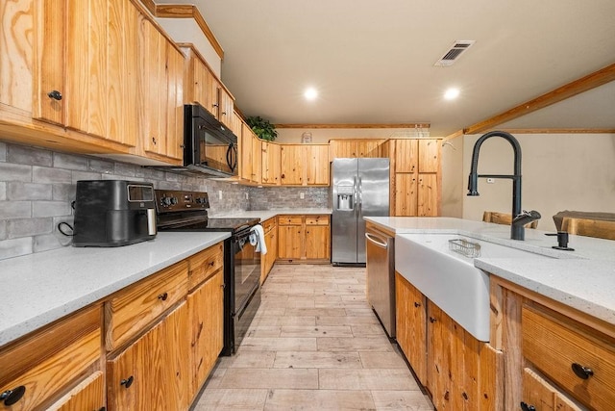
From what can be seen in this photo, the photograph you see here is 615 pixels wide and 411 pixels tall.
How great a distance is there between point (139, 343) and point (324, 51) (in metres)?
2.90

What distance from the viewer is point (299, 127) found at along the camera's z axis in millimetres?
5191

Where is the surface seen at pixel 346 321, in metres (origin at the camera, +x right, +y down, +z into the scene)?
(0.36, 1.07, 2.34)

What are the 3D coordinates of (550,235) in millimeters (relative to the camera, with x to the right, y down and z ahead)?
(1202, 148, 1253)

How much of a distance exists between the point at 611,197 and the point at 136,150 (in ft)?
30.1

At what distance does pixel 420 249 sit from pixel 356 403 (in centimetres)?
93

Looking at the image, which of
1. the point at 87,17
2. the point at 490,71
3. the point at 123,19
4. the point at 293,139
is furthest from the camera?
the point at 293,139

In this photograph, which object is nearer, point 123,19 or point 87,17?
point 87,17

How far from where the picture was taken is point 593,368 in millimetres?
529

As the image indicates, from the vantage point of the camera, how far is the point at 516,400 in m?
0.74

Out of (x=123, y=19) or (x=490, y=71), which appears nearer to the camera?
(x=123, y=19)

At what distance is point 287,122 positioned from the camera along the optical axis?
5.11 m

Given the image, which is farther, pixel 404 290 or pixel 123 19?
pixel 404 290

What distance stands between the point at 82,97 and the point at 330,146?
161 inches

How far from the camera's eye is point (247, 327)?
2150 millimetres

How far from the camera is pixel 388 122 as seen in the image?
5.07 m

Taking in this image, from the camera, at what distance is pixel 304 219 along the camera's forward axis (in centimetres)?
441

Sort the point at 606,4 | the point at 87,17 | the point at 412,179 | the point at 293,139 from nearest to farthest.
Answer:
the point at 87,17
the point at 606,4
the point at 412,179
the point at 293,139

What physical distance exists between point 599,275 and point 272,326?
6.90 feet

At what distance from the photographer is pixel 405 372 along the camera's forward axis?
5.48 ft

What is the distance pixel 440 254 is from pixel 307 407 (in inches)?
43.4

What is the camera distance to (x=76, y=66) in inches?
37.1

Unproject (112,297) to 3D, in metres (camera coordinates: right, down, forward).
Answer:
(-0.57, 0.27, 0.74)
